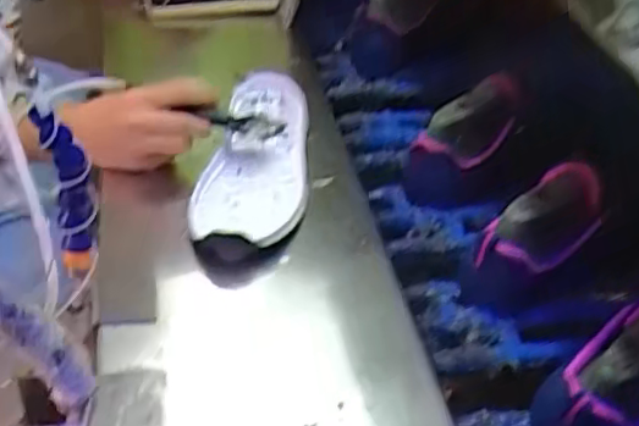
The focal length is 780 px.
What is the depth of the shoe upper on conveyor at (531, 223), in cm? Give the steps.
Edge pixels: (476, 266), (594, 168)
True size ≈ 12.6 cm
Apparent size = √((594 − 476)² + (266 − 168)²) = 153 px
Depth = focal length × true size ÷ apparent size = 780 × 12.6 ÷ 153 = 64.2 cm
